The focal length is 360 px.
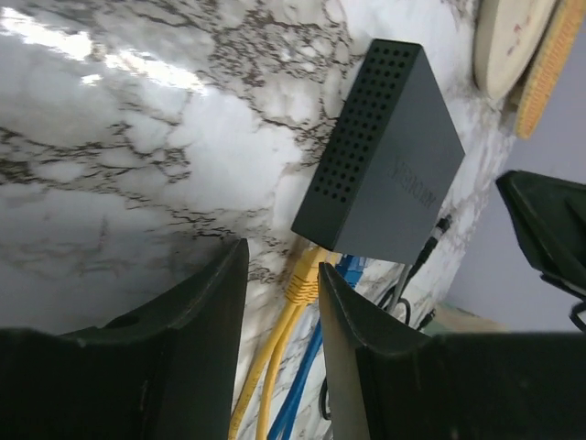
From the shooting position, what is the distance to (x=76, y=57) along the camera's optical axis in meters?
0.08

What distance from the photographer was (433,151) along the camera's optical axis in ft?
0.72

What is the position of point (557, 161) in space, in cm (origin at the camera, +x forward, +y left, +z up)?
(63.3, -46.7, 11.2)

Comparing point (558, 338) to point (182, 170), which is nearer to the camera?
point (558, 338)

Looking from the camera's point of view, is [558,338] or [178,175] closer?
[558,338]

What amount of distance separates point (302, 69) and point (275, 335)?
0.430ft

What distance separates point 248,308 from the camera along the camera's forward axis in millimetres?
175

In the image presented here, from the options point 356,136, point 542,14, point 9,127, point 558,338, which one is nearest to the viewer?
point 558,338

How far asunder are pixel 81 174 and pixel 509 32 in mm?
366

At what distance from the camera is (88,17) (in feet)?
0.26

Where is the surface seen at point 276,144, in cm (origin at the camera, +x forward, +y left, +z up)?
(14.4, 0.8, 3.2)

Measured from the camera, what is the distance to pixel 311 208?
0.563 feet

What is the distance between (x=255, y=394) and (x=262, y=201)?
13.2 centimetres

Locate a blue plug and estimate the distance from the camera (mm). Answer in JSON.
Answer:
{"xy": [346, 266], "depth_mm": 215}

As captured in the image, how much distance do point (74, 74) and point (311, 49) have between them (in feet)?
0.29

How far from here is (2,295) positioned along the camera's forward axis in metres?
0.09

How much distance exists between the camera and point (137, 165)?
102 millimetres

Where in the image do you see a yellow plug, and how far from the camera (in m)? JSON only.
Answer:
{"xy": [305, 275], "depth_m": 0.177}

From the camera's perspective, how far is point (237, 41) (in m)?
0.11
